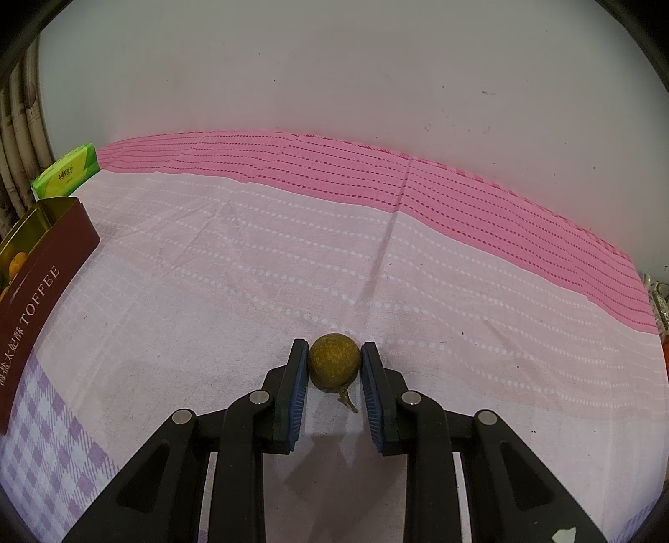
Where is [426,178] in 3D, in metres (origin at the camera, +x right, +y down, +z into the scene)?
(0.117, -0.125, 0.278)

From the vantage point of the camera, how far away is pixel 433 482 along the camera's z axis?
0.132 ft

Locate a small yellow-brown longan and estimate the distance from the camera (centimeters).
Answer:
(335, 361), 10.5 centimeters

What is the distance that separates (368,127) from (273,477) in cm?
37.5

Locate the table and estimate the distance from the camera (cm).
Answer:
(251, 272), 17.1 cm

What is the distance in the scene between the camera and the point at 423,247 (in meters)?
0.199

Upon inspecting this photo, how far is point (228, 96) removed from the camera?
12.07 inches

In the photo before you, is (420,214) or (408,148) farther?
(408,148)

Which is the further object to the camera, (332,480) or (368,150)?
(368,150)

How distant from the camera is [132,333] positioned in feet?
0.413

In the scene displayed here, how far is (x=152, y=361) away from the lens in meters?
0.118

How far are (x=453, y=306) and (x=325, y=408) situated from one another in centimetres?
10.4

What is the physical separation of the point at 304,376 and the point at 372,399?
0.031 m

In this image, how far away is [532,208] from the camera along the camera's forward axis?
258 millimetres

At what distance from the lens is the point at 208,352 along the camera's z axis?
0.413 feet

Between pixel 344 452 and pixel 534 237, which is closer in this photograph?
pixel 344 452

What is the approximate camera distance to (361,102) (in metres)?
0.276

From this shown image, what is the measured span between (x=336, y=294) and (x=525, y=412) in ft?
0.476

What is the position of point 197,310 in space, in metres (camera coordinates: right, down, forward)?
(-0.082, 0.018, 0.143)
